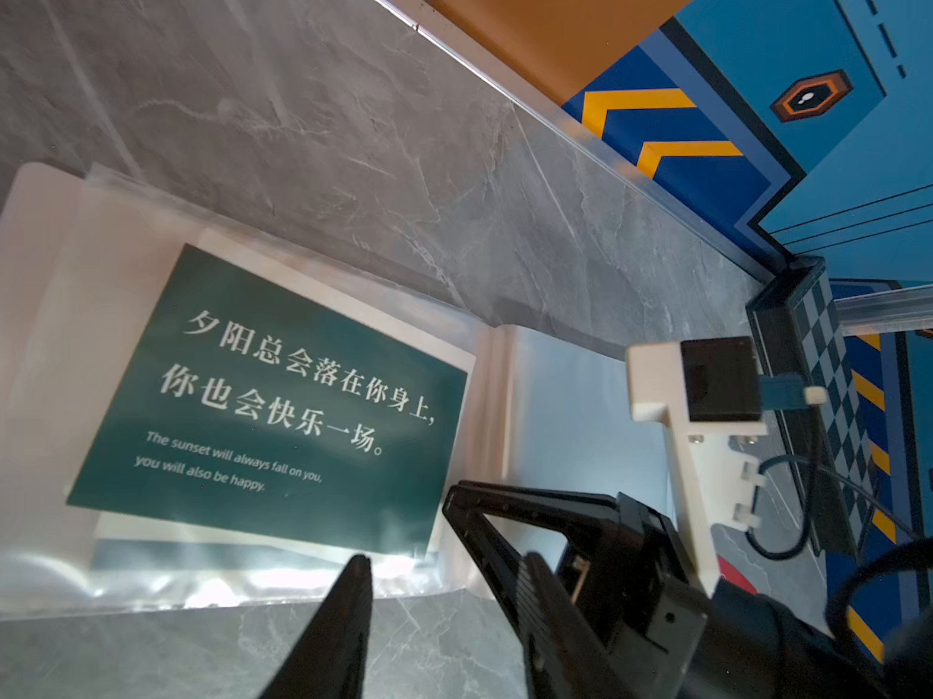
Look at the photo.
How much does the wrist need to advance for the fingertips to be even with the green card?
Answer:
74 millimetres
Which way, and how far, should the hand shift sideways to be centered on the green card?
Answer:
left 70 millimetres
